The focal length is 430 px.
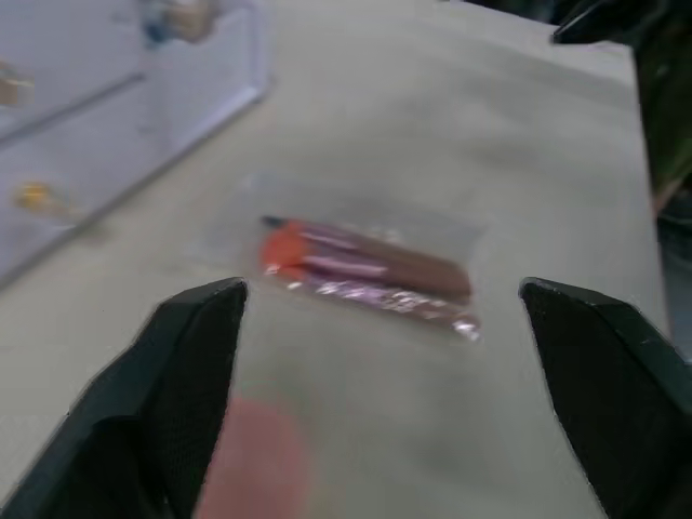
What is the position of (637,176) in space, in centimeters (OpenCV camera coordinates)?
(25.6, -6.9, 36.9)

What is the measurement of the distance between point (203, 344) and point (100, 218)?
211 mm

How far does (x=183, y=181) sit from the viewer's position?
28.5 centimetres

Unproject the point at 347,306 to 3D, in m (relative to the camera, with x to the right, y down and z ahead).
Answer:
(0.001, 0.027, 0.231)

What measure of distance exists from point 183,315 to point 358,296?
0.547 feet

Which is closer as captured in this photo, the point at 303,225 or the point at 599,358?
the point at 599,358

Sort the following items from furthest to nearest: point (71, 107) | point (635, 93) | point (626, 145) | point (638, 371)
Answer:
point (635, 93) → point (626, 145) → point (71, 107) → point (638, 371)

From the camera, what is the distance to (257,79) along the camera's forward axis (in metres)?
0.339

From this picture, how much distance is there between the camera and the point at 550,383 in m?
0.088

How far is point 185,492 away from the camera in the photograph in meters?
0.068

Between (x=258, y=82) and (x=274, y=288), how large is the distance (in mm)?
194

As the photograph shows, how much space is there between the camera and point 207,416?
76 millimetres

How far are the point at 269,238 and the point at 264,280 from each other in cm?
3.2

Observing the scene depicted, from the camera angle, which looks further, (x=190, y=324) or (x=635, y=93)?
(x=635, y=93)

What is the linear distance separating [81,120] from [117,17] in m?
0.052

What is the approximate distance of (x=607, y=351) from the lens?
0.069m

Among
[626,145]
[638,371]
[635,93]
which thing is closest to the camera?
[638,371]

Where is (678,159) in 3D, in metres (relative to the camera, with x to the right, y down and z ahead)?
(0.613, -0.177, 0.773)

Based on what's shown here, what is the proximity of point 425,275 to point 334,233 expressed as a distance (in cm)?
6.2

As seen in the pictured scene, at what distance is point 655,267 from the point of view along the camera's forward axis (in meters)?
0.288

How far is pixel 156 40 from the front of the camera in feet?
0.755

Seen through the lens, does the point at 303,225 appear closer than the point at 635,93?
Yes

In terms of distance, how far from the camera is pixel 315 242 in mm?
253
